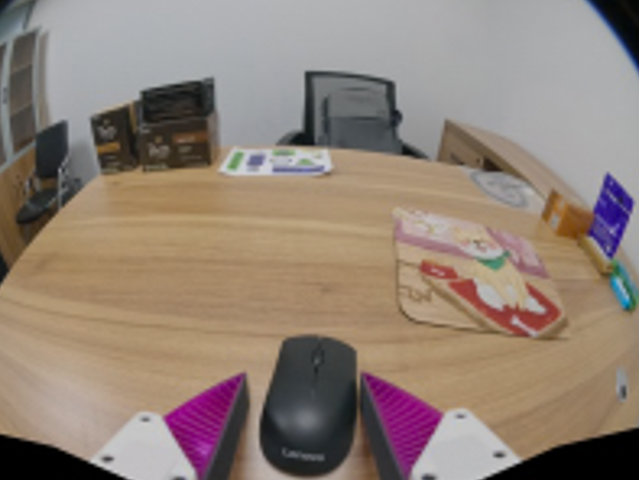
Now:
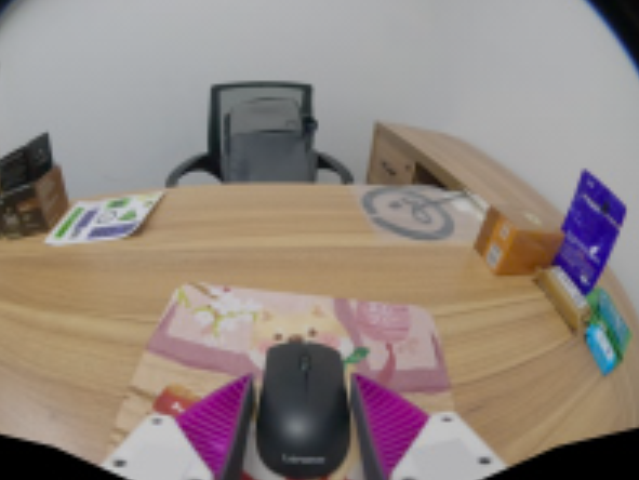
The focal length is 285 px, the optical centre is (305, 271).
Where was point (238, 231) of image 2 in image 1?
[406, 183]
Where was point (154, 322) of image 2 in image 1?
[385, 226]
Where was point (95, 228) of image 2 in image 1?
[275, 166]
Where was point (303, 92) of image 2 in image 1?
[386, 87]
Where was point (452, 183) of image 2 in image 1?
[515, 175]
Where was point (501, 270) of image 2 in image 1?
[558, 231]
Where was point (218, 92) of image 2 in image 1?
[312, 78]
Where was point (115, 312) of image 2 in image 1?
[348, 219]
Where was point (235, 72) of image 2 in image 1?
[317, 62]
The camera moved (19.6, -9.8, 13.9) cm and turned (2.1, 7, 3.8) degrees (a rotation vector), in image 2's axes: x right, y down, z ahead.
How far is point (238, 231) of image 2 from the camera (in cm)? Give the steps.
Match in image 1: (406, 183)
Lens distortion: too large to triangulate
Depth ≈ 35.0 cm
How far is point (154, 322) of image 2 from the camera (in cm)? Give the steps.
Match in image 1: (385, 226)
Lens distortion: too large to triangulate
Depth ≈ 23.2 cm
